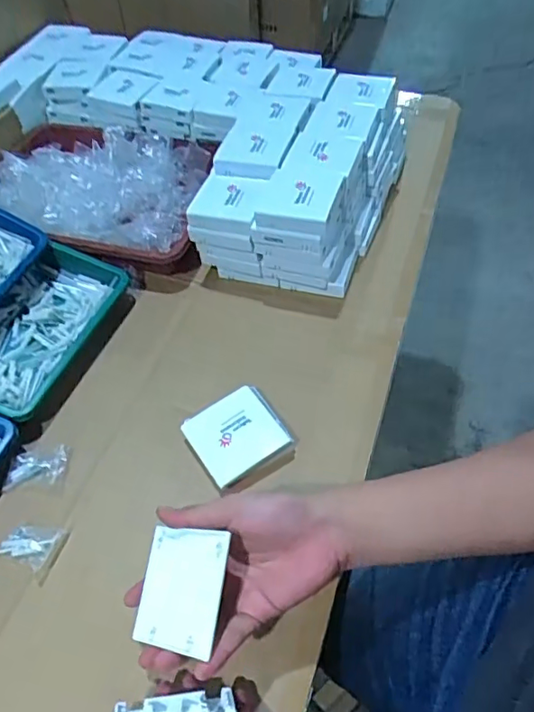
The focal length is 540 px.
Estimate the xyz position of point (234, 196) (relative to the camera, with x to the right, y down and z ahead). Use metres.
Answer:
(-0.037, -0.186, 0.647)

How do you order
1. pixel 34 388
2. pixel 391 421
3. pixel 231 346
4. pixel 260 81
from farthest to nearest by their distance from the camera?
pixel 391 421 → pixel 260 81 → pixel 231 346 → pixel 34 388

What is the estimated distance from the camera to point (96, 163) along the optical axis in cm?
75.9

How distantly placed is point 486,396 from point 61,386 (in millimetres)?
1187

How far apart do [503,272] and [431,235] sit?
11.01 inches

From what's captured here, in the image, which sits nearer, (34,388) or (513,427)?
(34,388)

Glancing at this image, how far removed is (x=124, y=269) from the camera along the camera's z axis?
0.698 metres

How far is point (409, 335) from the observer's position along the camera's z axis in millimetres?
1691

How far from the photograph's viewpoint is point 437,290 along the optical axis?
1.968 m

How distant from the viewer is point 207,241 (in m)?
0.665

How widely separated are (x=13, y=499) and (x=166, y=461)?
0.503 feet

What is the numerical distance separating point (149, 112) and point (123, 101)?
43 millimetres

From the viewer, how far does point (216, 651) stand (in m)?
0.369

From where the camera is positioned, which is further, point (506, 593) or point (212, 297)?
point (212, 297)

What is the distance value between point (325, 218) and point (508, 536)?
1.187 feet

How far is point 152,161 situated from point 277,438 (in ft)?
1.485

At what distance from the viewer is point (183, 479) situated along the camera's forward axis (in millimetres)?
562

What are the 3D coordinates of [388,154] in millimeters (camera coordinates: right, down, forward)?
(164, -271, 743)

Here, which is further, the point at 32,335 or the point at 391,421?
the point at 391,421

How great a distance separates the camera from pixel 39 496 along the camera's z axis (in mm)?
547

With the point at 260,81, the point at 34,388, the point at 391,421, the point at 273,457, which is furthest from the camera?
the point at 391,421

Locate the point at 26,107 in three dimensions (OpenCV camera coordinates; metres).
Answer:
(-0.352, -0.363, 0.827)

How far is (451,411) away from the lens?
1.423 meters
